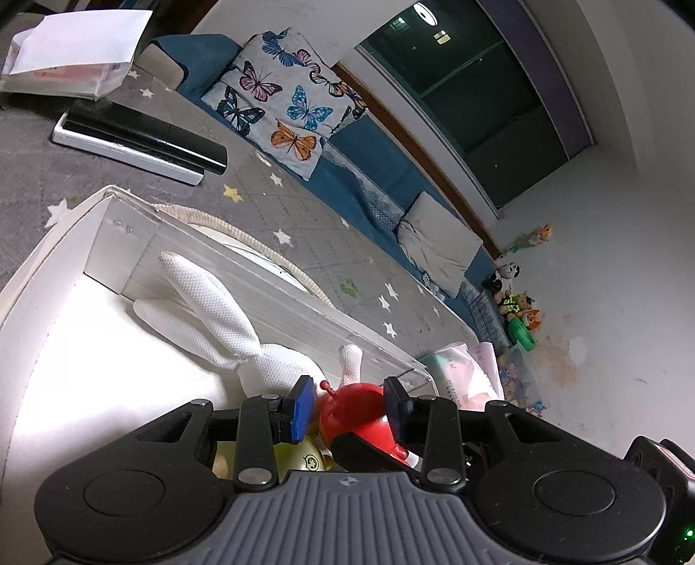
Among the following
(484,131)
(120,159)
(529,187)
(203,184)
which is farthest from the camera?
(529,187)

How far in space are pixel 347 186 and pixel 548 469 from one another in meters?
1.74

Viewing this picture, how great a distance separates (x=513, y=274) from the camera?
7.624 ft

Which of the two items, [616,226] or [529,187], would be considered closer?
[616,226]

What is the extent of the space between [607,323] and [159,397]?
236.1cm

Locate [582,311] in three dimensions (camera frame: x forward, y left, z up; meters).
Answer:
(1.825, -1.623, -0.046)

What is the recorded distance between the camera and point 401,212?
189.2cm

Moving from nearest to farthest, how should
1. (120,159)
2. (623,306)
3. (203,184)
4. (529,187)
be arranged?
(120,159) < (203,184) < (623,306) < (529,187)

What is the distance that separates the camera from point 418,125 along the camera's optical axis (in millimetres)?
2084

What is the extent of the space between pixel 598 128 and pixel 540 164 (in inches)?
29.33

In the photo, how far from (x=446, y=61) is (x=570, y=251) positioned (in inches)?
68.74

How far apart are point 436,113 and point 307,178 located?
5.094ft

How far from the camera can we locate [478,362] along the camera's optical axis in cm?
42.3

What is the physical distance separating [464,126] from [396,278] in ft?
7.82

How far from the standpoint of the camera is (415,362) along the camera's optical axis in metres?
0.27

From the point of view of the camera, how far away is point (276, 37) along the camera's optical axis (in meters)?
1.09

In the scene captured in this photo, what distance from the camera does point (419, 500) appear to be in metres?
0.05

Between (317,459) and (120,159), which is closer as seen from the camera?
(317,459)

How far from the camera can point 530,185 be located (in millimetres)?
2597

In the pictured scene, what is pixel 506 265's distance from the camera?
2359mm

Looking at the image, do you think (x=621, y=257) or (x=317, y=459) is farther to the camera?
(x=621, y=257)

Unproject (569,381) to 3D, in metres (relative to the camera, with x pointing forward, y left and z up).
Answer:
(1.706, -1.432, -0.500)

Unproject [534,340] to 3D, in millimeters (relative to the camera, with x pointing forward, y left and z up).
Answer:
(2030, -1314, -253)
